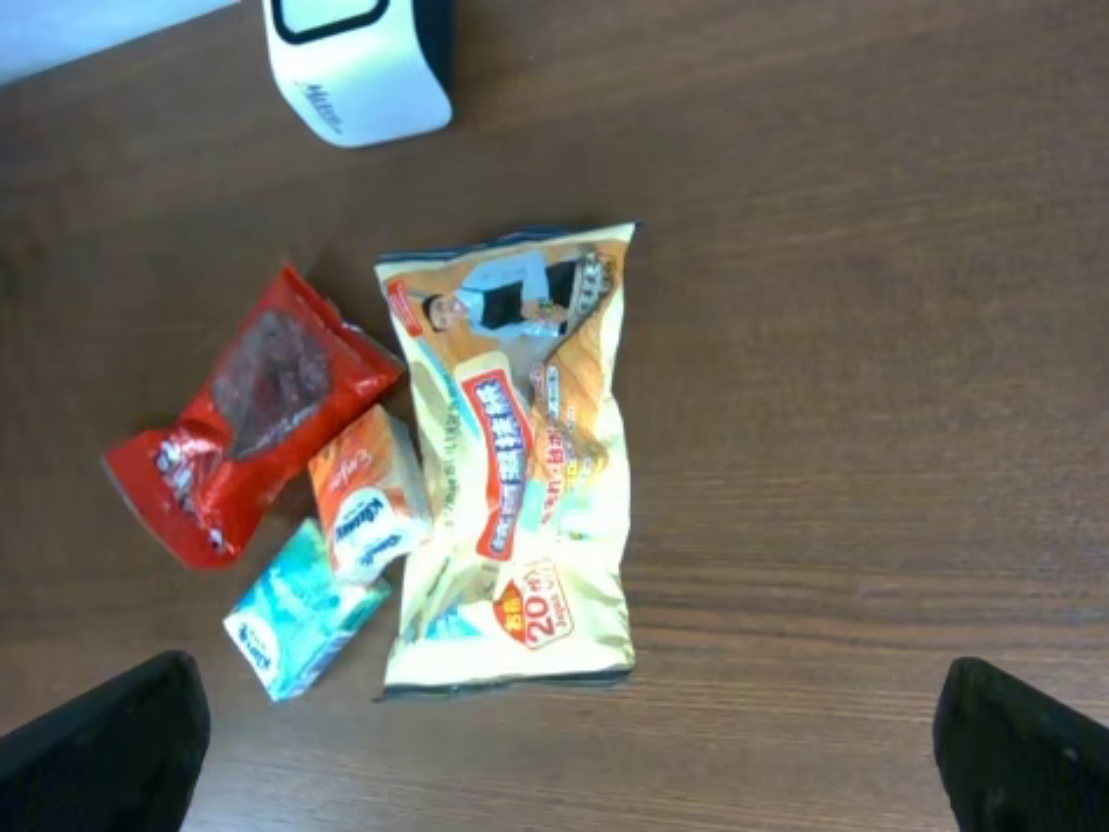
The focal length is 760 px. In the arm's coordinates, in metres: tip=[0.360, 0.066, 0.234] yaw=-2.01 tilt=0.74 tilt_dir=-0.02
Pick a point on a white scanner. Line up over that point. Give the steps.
White scanner: at (358, 50)
Going straight down, the gripper lands at: (769, 634)
Gap right in the picture ≈ -0.184 m
Gap up in the picture ≈ 0.286 m
Picture right, in the arm's axes = (cos(yaw), sin(yaw)) = (cos(-2.01), sin(-2.01)) = (-0.425, -0.905)
Picture up, in the arm's axes = (-sin(yaw), cos(yaw)) = (0.905, -0.425)
Move = gap right · picture right + gap up · picture up = -0.184 · (-0.425, -0.905) + 0.286 · (0.905, -0.425) = (0.337, 0.045) m
Goal = tip + move = (0.360, 0.066) + (0.337, 0.045) = (0.697, 0.111) m
Distance to move = √(0.337² + 0.045²) = 0.340 m
Lined up before moving (within 0.02 m)? 0.340 ≥ 0.02, so no
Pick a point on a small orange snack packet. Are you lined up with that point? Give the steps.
Small orange snack packet: at (365, 468)
Going straight down, the gripper lands at: (769, 634)
Gap right in the picture ≈ -0.175 m
Gap up in the picture ≈ 0.072 m
Picture right, in the arm's axes = (cos(yaw), sin(yaw)) = (cos(-2.01), sin(-2.01)) = (-0.425, -0.905)
Picture up, in the arm's axes = (-sin(yaw), cos(yaw)) = (0.905, -0.425)
Move = gap right · picture right + gap up · picture up = -0.175 · (-0.425, -0.905) + 0.072 · (0.905, -0.425) = (0.140, 0.128) m
Goal = tip + move = (0.360, 0.066) + (0.140, 0.128) = (0.500, 0.194) m
Distance to move = √(0.140² + 0.128²) = 0.190 m
Lined up (within 0.02 m)? 0.190 ≥ 0.02, so no
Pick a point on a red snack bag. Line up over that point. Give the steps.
Red snack bag: at (302, 375)
Going straight down, the gripper lands at: (769, 634)
Gap right in the picture ≈ -0.226 m
Gap up in the picture ≈ 0.125 m
Picture right, in the arm's axes = (cos(yaw), sin(yaw)) = (cos(-2.01), sin(-2.01)) = (-0.425, -0.905)
Picture up, in the arm's axes = (-sin(yaw), cos(yaw)) = (0.905, -0.425)
Move = gap right · picture right + gap up · picture up = -0.226 · (-0.425, -0.905) + 0.125 · (0.905, -0.425) = (0.209, 0.151) m
Goal = tip + move = (0.360, 0.066) + (0.209, 0.151) = (0.569, 0.217) m
Distance to move = √(0.209² + 0.151²) = 0.258 m
Lined up before moving (within 0.02 m)? 0.258 ≥ 0.02, so no
